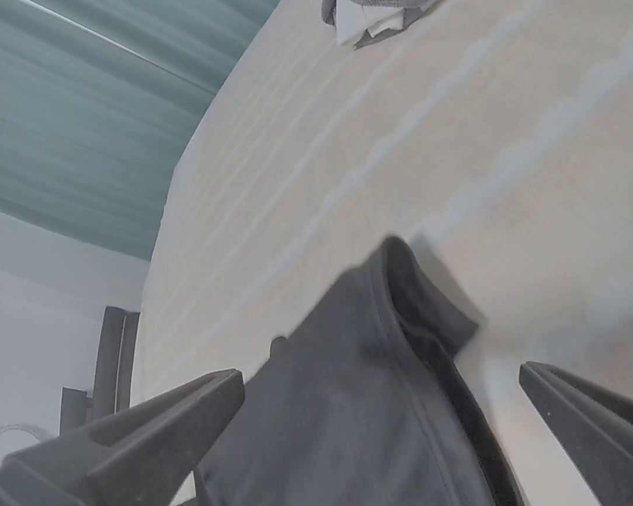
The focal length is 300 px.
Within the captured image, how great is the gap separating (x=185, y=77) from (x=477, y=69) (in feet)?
5.250

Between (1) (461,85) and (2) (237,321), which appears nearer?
(1) (461,85)

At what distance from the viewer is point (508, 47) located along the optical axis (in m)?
0.125

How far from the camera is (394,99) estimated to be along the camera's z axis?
0.642 feet

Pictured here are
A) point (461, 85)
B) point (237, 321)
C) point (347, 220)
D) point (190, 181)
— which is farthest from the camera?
point (190, 181)

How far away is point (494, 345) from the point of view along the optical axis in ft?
0.350

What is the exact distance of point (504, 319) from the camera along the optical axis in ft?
0.347

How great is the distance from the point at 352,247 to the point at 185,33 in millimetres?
1513

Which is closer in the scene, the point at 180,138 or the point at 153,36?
the point at 153,36

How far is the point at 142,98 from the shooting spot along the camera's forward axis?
1393mm

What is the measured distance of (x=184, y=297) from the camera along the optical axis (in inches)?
20.25

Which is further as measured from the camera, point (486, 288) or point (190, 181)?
point (190, 181)

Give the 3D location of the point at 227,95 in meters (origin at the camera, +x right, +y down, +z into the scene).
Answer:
(-0.293, -0.479, 0.876)

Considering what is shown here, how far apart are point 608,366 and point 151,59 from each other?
175.0 centimetres

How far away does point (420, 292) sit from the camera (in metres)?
0.135

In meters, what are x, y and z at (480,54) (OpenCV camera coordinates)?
(0.094, -0.118, 0.141)

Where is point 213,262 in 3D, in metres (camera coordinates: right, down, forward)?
(-0.142, 0.015, 0.422)

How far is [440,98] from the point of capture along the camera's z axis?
15.9 centimetres

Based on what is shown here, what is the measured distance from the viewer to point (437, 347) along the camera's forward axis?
12.2cm

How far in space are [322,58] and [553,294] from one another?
0.357 meters

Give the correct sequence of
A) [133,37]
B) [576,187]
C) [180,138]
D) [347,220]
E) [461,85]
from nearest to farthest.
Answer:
[576,187], [461,85], [347,220], [133,37], [180,138]

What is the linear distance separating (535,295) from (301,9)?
2.338ft

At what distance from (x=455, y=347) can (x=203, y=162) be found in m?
0.773
